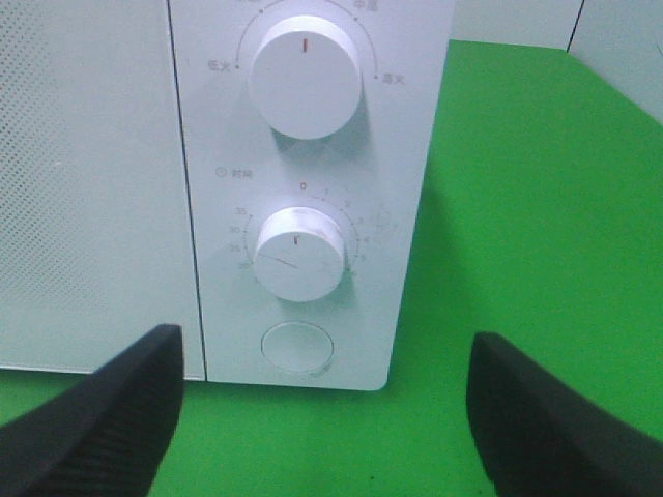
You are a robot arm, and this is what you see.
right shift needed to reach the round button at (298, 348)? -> no
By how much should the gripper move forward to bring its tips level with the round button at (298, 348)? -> Roughly 11.4 centimetres.
